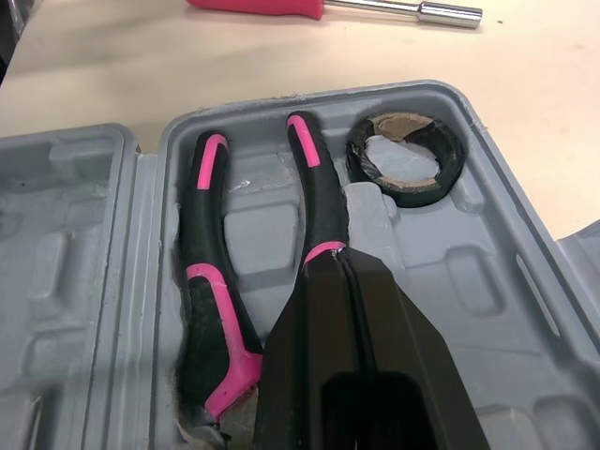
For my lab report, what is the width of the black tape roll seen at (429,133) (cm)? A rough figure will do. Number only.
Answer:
4
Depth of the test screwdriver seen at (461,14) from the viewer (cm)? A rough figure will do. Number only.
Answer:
21
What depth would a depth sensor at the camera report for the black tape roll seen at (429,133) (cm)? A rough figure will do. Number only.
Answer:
15
